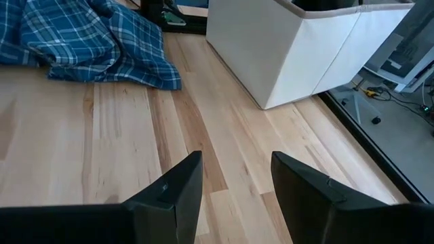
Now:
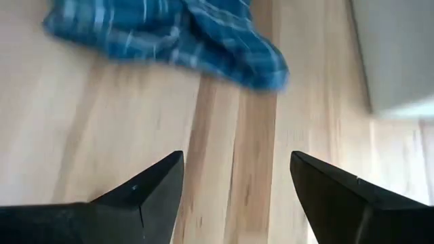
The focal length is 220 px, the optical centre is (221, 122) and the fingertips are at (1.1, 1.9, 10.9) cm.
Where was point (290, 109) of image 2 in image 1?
[210, 112]
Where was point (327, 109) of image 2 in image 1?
[234, 112]
